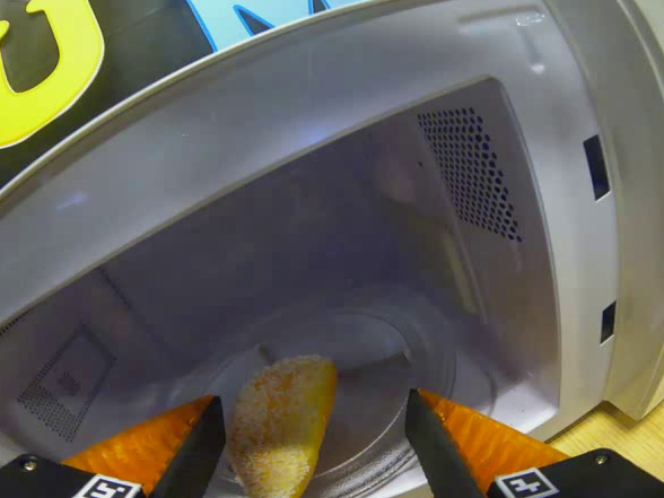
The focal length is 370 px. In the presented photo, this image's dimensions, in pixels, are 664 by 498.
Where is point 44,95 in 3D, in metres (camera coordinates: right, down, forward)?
(-0.422, -0.263, 0.362)

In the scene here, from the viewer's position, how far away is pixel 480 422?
0.350 ft

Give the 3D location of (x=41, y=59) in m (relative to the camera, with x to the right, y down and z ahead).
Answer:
(-0.445, -0.340, 0.345)

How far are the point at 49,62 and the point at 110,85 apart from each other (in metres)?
0.13

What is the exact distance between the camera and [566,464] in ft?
0.21

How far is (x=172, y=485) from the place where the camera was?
0.237 ft

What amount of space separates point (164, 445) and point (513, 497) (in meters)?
0.10

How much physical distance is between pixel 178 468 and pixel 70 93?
0.56 metres

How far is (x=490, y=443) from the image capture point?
9.2cm

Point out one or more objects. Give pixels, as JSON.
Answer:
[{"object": "glass turntable", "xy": [376, 435]}]

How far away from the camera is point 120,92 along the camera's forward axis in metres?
0.41

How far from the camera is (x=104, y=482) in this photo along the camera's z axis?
5.9cm

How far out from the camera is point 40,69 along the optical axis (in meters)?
0.35

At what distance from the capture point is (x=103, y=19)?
14.26 inches
